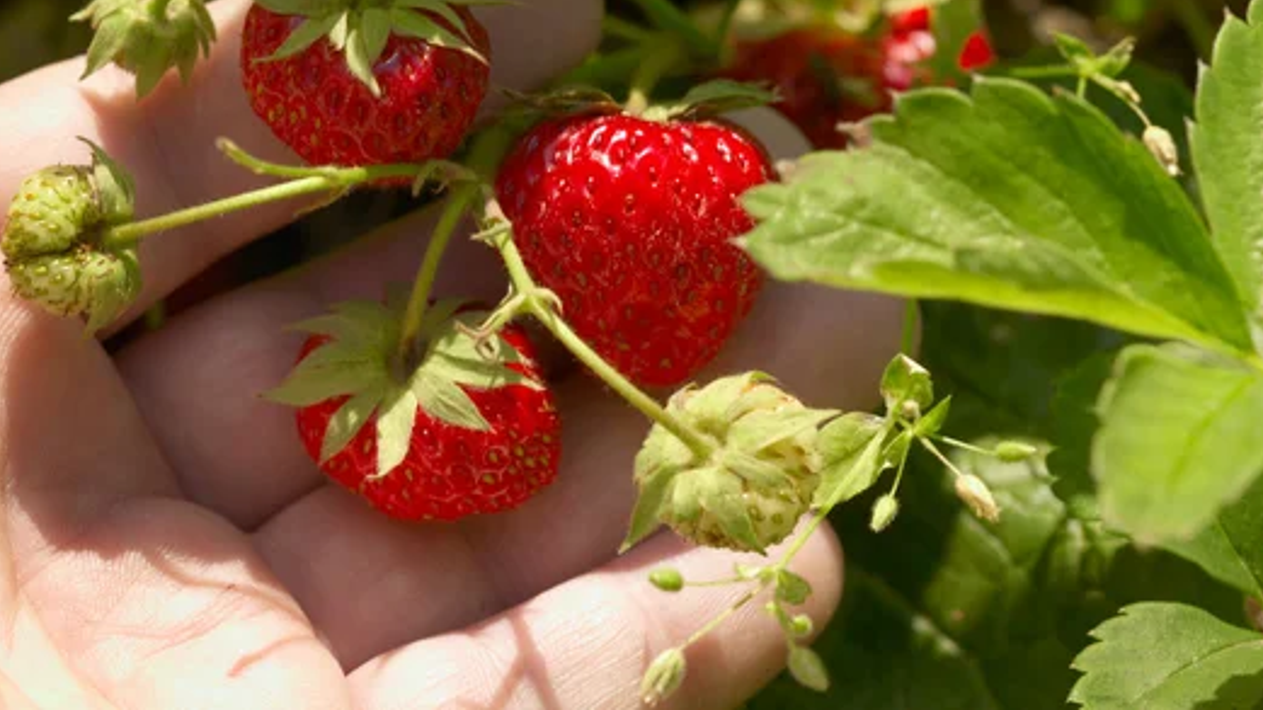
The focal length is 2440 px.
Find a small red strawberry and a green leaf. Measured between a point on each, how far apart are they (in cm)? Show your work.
Small red strawberry: pixel (425, 418), depth ~ 23.9 cm
Green leaf: pixel (1004, 219), depth ~ 20.6 cm
Difference in the image plane ~ 5.5 cm
Depth difference = 23.9 - 20.6 = 3.3 cm
Total distance = sqrt(difference in the image plane**2 + depth difference**2) = sqrt(5.5**2 + 3.3**2) = 6.4 cm
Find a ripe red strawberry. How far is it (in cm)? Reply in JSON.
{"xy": [638, 233], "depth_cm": 23.9}
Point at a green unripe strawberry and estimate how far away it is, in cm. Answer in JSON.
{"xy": [733, 466], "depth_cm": 21.7}
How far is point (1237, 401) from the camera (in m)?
0.191
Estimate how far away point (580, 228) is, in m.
0.239
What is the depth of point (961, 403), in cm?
27.6
